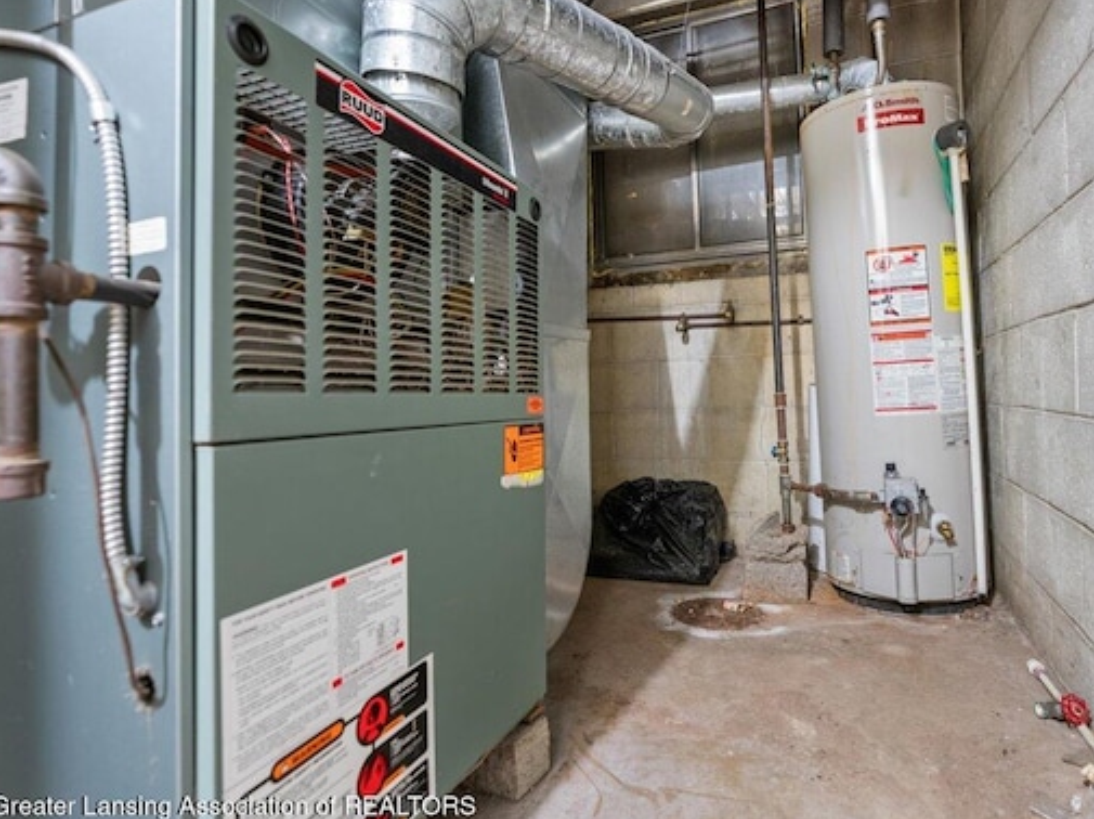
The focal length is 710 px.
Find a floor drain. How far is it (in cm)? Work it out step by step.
Location: (718, 614)
Opposite edges: (672, 609), (763, 616)
Apparent size = sqrt((763 - 672)^2 + (616 - 609)^2) = 91 px
Physical size: about 24.5 cm
Depth = focal length * physical size / apparent size = 710 * 24.5 / 91 = 191.2 cm
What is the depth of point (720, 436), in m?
2.41
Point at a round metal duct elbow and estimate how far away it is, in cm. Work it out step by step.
Location: (516, 33)
Opposite edges: (369, 3), (707, 94)
Apparent size = sqrt((707 - 369)^2 + (94 - 3)^2) = 350 px
Physical size: about 65.3 cm
Depth = focal length * physical size / apparent size = 710 * 65.3 / 350 = 132.5 cm
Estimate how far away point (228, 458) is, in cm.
79.4
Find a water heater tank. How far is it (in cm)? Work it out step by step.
Location: (889, 347)
Opposite edges: (871, 87), (906, 603)
Apparent size = sqrt((906 - 871)^2 + (603 - 87)^2) = 517 px
Physical size: about 132.9 cm
Depth = focal length * physical size / apparent size = 710 * 132.9 / 517 = 182.5 cm
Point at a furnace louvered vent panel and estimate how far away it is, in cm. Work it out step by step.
Location: (373, 261)
Opposite edges: (235, 157), (538, 386)
Apparent size = sqrt((538 - 235)^2 + (386 - 157)^2) = 380 px
Physical size: about 51.2 cm
Depth = focal length * physical size / apparent size = 710 * 51.2 / 380 = 95.7 cm
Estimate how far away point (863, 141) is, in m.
1.84
